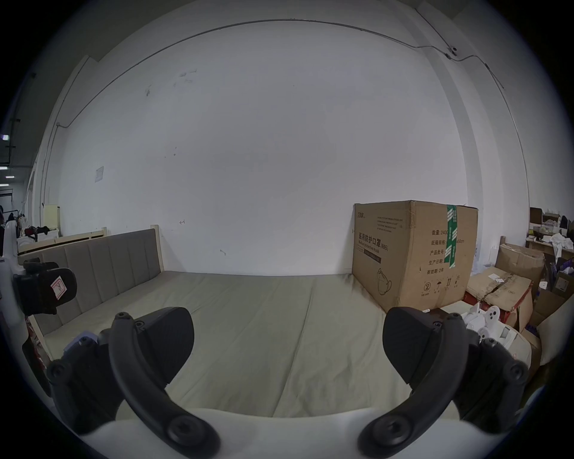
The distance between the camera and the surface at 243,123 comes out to 1056 mm.
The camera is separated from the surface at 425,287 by 539 mm.
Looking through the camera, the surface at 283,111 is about 1042 mm away.
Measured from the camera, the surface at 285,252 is 1155 mm away.
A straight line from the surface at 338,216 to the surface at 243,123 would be 959 mm long.
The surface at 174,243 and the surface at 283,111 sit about 1301 mm from each other.
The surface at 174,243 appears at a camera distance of 1153 mm.
